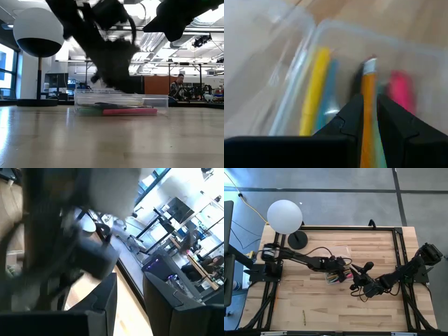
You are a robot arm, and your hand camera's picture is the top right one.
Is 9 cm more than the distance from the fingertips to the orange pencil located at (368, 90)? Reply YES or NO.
YES
